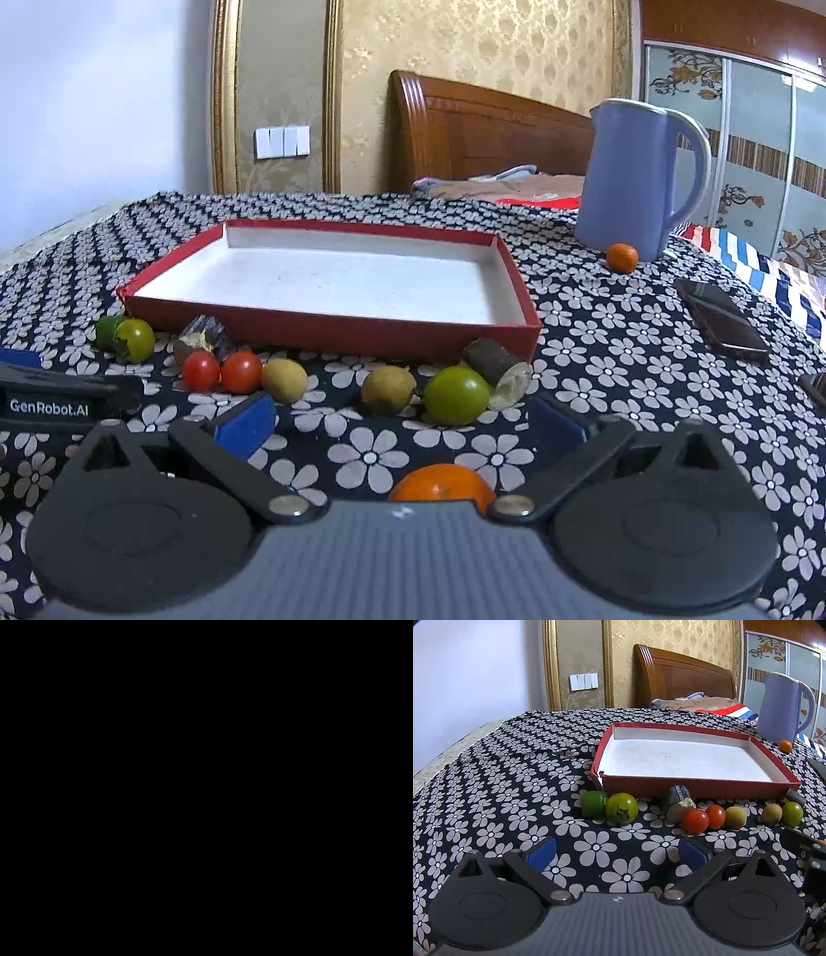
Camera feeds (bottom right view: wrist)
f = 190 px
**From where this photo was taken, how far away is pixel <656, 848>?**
~16 centimetres

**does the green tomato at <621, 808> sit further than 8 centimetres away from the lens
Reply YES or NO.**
YES

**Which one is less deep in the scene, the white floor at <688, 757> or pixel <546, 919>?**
pixel <546, 919>

